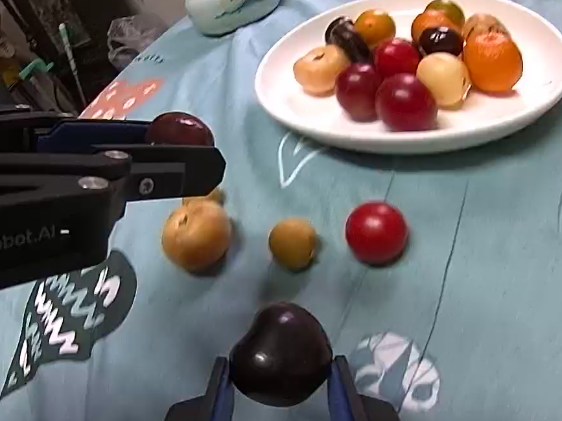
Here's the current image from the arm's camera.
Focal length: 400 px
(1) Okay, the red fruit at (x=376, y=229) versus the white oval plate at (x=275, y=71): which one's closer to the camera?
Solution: the red fruit
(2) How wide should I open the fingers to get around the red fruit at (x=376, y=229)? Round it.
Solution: about 3 centimeters
